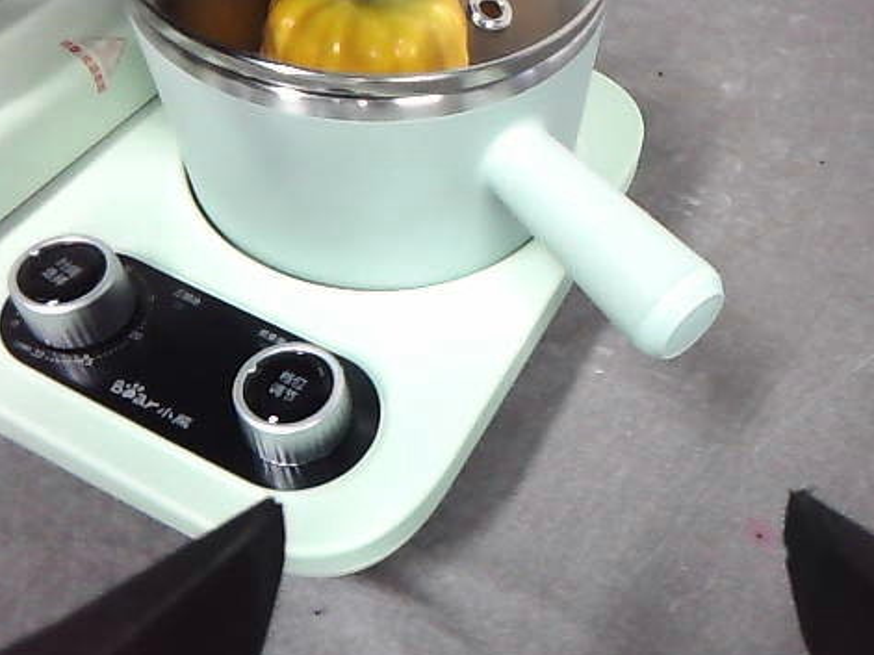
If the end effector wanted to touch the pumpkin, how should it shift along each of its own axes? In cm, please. 6.1 cm left, 6.4 cm up and 22.5 cm forward
